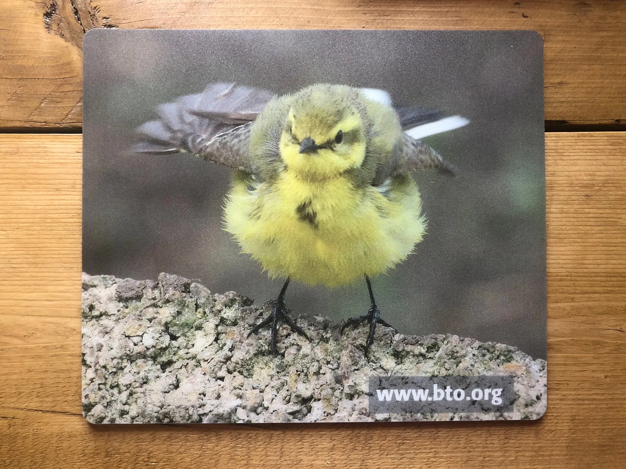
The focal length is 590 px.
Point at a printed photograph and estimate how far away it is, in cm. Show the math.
Position in the image: (313, 225)
Endpoints: (85, 229), (542, 225)
Size in pixels = sqrt((542 - 85)**2 + (229 - 225)**2) = 457 px
Real size ~ 23.3 cm
Depth = focal length * real size / size in pixels = 590 * 23.3 / 457 = 30.1 cm
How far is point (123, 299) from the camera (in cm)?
29.9
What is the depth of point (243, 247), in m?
0.30
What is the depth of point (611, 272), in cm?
30.7
